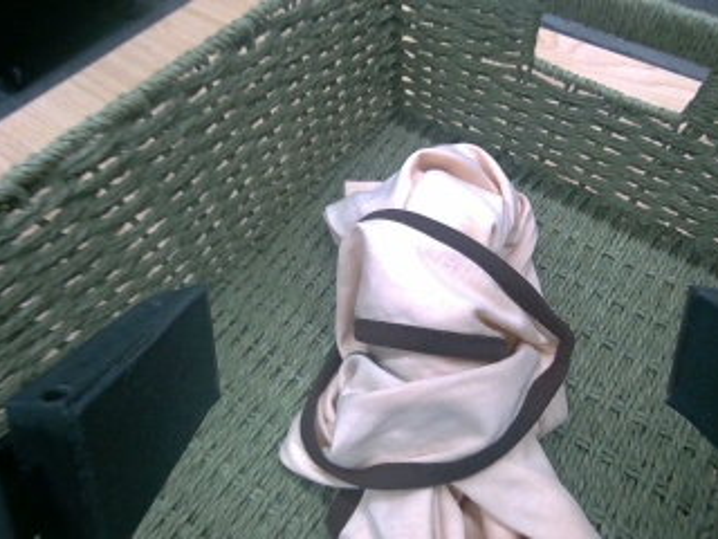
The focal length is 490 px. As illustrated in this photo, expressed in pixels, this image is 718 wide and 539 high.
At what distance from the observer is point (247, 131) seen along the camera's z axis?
23.3 cm

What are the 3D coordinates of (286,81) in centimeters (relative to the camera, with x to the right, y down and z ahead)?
(-3.4, -9.0, 23.8)

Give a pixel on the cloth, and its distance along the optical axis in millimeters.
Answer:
(434, 337), 169 millimeters

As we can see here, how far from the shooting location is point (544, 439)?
0.21 meters

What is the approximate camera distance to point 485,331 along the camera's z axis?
0.17 metres

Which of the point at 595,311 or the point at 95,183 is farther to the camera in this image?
the point at 595,311

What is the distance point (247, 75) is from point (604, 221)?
20.4 centimetres

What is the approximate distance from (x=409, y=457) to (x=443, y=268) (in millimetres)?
69

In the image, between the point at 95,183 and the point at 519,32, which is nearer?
the point at 95,183

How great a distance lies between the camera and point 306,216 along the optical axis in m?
0.29

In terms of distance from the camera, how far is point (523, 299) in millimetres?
189

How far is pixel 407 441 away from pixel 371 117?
0.21 m

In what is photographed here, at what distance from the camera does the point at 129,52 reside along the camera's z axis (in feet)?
1.30

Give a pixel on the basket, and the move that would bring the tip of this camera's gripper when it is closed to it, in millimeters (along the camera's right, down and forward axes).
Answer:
[295, 124], offset (-51, -82, 148)

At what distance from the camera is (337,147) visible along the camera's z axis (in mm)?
301

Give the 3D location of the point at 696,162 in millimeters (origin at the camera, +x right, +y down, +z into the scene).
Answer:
(165, -52, 225)

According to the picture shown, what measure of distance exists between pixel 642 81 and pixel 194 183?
30.3cm

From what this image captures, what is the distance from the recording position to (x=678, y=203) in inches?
9.63

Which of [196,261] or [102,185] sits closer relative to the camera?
[102,185]
